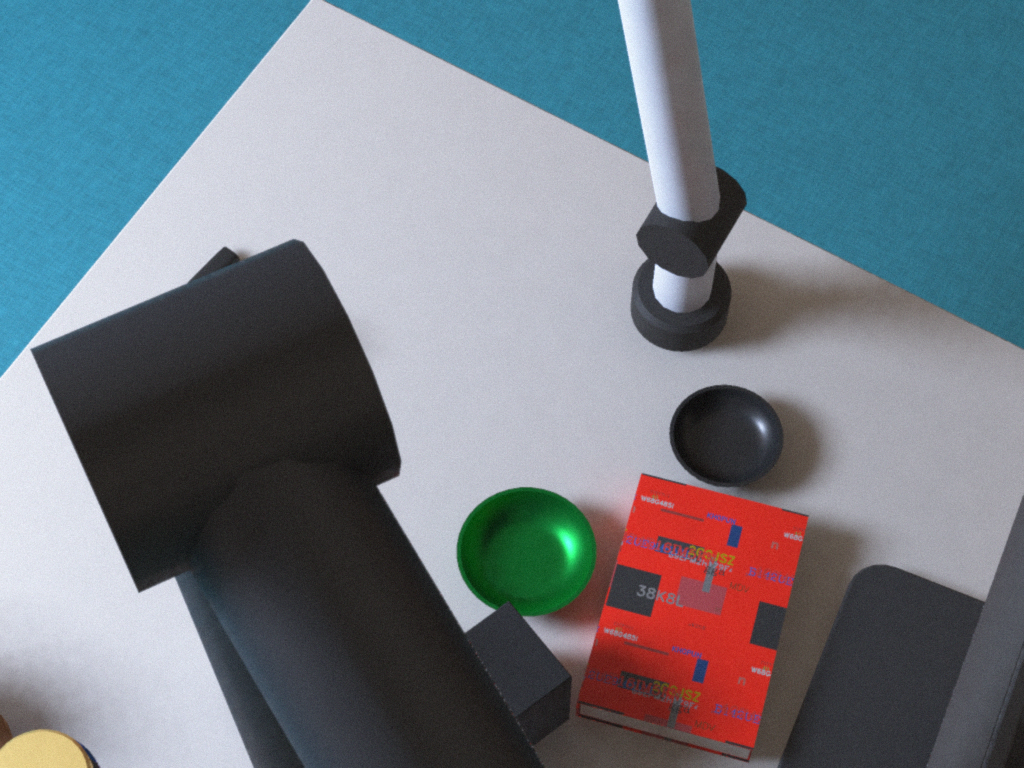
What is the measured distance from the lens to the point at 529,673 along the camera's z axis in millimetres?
1285

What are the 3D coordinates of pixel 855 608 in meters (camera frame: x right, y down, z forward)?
(0.234, 0.153, 1.385)

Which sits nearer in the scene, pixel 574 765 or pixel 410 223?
pixel 574 765

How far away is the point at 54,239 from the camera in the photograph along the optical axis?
2.378 meters

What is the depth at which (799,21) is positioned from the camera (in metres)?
2.522

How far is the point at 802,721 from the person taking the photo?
1348 mm

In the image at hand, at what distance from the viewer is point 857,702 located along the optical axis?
1.354 metres

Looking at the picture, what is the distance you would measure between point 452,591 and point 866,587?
284mm

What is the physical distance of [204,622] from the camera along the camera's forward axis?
2.542 feet

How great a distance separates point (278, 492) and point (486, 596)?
0.720 metres

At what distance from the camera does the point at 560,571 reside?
4.608 feet

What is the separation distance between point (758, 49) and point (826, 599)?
4.072 ft

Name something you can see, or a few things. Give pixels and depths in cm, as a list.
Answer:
- bowl [726,436]: 145.2 cm

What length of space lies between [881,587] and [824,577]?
1.57 inches

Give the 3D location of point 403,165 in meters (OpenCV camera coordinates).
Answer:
(-0.084, -0.169, 1.566)

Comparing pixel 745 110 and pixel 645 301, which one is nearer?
pixel 645 301

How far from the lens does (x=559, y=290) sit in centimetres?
151.4
